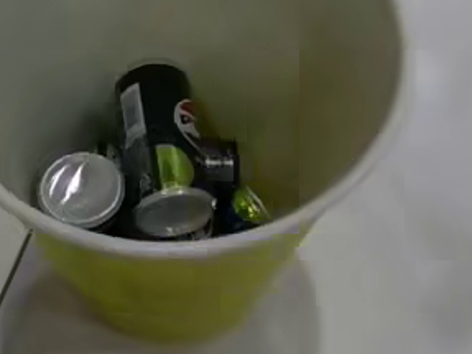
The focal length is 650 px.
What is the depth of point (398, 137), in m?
0.518
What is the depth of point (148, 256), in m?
0.240
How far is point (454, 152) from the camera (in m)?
0.512
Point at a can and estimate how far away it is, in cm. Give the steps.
Position in the image: (163, 152)
Edges: (124, 159), (201, 145)
Span in the image = sqrt((201 - 124)^2 + (159 - 145)^2) = 78 px
Actual span: about 4.6 cm
Distance = focal length * actual span / span in the image = 650 * 4.6 / 78 = 38.3 cm
